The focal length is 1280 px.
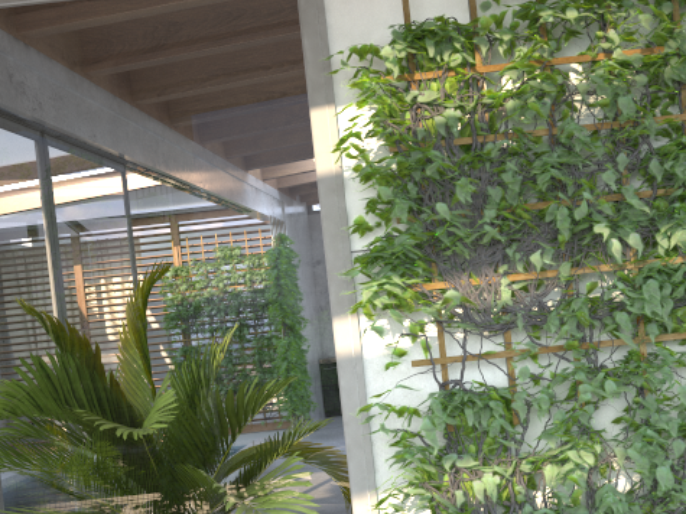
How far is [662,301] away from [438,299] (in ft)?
2.17

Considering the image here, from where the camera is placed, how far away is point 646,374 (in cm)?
368

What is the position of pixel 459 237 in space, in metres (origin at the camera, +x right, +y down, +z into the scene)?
(0.35, -0.06, 3.82)

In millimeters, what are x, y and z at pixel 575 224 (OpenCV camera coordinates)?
(694, -97, 3793)

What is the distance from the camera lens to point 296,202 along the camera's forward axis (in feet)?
13.3

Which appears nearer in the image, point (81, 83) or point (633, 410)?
point (633, 410)

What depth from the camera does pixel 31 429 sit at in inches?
161

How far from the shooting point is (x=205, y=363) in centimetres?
405

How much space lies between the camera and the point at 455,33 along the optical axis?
3798 millimetres

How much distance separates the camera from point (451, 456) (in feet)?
12.5

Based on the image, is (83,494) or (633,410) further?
(83,494)

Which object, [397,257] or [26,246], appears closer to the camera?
[397,257]

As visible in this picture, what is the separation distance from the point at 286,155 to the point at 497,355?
916 millimetres

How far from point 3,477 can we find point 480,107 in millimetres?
1887

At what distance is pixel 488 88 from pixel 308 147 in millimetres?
624

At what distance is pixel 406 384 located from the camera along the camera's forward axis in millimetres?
3839

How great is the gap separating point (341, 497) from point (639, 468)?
0.94m

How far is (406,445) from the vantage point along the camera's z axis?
383 cm

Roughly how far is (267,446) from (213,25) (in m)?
1.33

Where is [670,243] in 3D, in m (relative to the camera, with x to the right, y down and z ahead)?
(0.97, -0.04, 3.73)

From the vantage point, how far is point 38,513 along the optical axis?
13.4 ft
